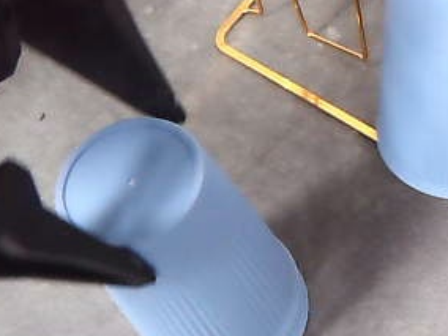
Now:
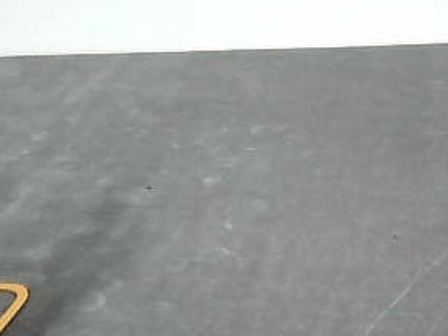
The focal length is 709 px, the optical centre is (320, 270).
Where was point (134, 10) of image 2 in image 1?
out of view
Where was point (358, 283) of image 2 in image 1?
out of view
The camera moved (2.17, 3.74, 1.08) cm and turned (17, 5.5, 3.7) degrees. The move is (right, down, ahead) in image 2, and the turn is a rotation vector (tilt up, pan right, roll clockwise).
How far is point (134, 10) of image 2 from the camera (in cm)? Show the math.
Same point in image 1: out of view, so can't triangulate
Depth ≈ 67.6 cm
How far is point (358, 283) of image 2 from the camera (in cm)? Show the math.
Same point in image 1: out of view, so can't triangulate
Depth ≈ 38.0 cm
